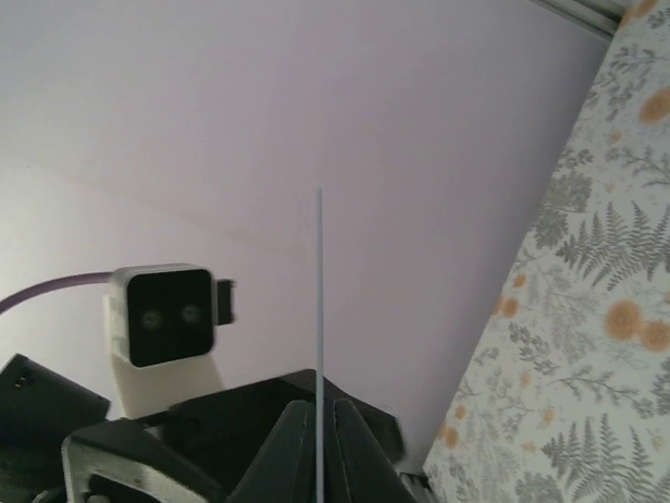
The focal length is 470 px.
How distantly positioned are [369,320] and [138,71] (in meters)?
0.449

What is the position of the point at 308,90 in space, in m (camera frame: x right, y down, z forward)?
(-0.035, -0.207, 0.603)

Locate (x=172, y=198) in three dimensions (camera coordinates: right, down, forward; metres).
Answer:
(-0.212, -0.068, 0.598)

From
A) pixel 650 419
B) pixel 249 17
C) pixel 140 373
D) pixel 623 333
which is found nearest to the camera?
pixel 140 373

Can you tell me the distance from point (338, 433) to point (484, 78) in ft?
2.144

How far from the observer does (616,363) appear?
0.460 metres

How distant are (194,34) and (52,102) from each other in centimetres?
19.0

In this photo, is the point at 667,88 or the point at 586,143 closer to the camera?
the point at 667,88

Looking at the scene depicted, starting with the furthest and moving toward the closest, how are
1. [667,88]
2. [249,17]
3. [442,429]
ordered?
[442,429]
[249,17]
[667,88]

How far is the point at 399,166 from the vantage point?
645mm

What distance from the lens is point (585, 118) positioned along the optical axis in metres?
0.617

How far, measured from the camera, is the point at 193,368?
0.704 ft

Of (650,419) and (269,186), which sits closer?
(650,419)

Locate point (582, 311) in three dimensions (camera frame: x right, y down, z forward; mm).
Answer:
(271, 66, 520)

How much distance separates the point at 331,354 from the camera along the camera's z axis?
0.684 metres

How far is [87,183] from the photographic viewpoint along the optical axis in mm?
574

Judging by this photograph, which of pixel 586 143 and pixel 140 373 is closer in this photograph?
pixel 140 373

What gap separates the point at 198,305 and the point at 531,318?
493 mm

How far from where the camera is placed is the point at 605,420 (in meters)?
0.449

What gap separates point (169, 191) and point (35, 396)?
399mm

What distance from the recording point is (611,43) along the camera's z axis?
0.618 metres

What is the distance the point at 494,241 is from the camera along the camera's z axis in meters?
0.692

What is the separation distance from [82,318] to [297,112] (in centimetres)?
39.1
